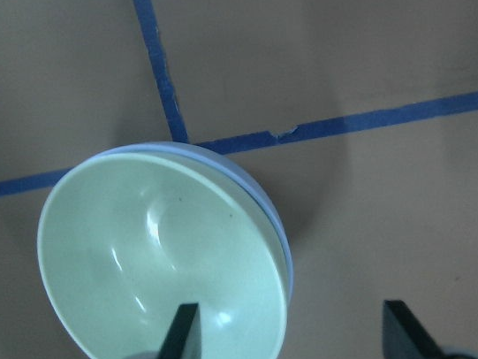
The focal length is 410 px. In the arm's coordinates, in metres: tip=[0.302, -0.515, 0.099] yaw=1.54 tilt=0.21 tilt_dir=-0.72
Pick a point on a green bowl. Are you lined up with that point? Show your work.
Green bowl: pixel (147, 233)
Going straight down, the gripper lands at: (300, 221)
Offset right in the image ≈ -0.098 m
Offset up in the image ≈ -0.010 m
Image right, in the arm's axes = (cos(yaw), sin(yaw)) = (cos(1.54), sin(1.54)) = (0.031, 1.000)
Image up, in the arm's axes = (-sin(yaw), cos(yaw)) = (-1.000, 0.031)
Move = offset right · image right + offset up · image up = -0.098 · (0.031, 1.000) + (-0.010) · (-1.000, 0.031) = (0.007, -0.098) m
Target = tip + move = (0.302, -0.515) + (0.007, -0.098) = (0.309, -0.613) m
Distance to move = √(0.007² + (-0.098)²) = 0.098 m
Lined up (within 0.02 m)? 0.098 ≥ 0.02, so no
